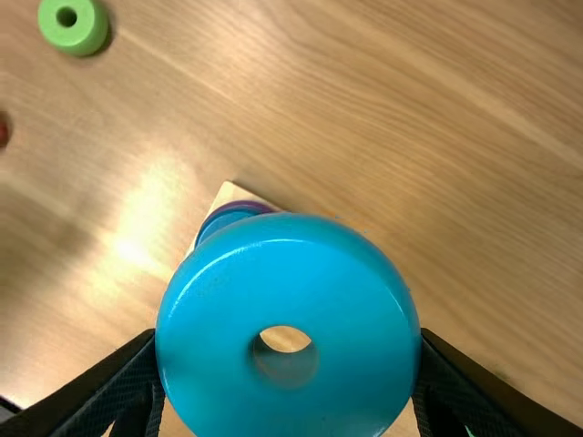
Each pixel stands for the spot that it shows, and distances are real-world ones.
[request] How far do you reckon the spot at pixel x=265, y=48 is from the spot at pixel x=446, y=23?
[reply] Approx. 6.2 inches
[request] Where along the depth axis is the spot at pixel x=265, y=48, counting from the camera?
[reply] Approx. 12.0 inches
[request] Depth estimate for the spot at pixel x=224, y=18, please.
[reply] Approx. 12.0 inches
[request] Length of the straight line joining the spot at pixel x=117, y=39 and the spot at pixel x=224, y=18?
[reply] Approx. 3.8 inches
[request] how far away is the spot at pixel x=551, y=40 from the spot at pixel x=410, y=265
[reply] Approx. 8.9 inches
